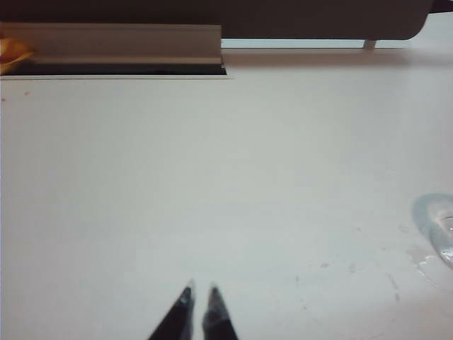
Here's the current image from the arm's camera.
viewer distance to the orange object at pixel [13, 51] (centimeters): 52.4
